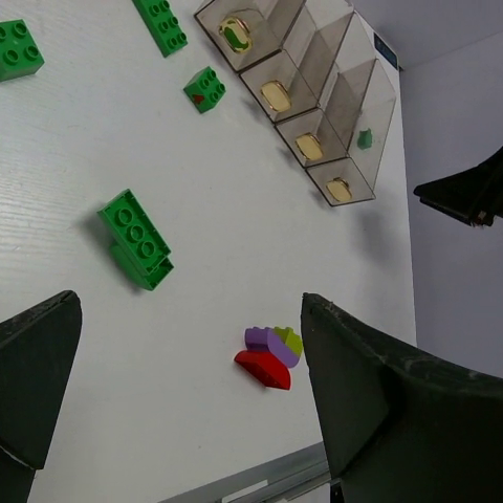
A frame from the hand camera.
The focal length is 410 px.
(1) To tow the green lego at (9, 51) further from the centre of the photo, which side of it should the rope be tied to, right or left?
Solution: Left.
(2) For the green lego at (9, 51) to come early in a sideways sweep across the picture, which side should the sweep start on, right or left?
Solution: Left.
